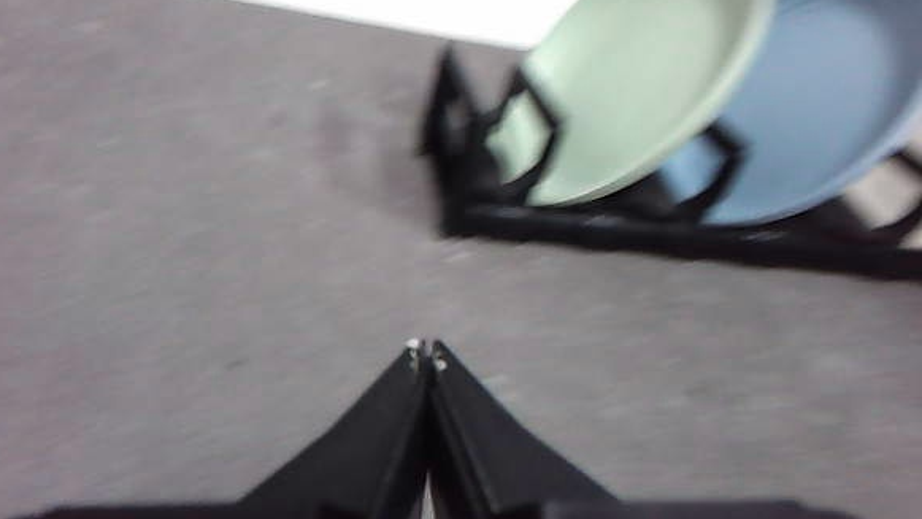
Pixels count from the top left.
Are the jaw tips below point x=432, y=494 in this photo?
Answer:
no
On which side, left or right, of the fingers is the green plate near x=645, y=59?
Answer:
right
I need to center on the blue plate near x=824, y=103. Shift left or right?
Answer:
right
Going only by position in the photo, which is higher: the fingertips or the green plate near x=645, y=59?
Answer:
the green plate near x=645, y=59
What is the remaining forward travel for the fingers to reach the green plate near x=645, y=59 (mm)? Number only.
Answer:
361
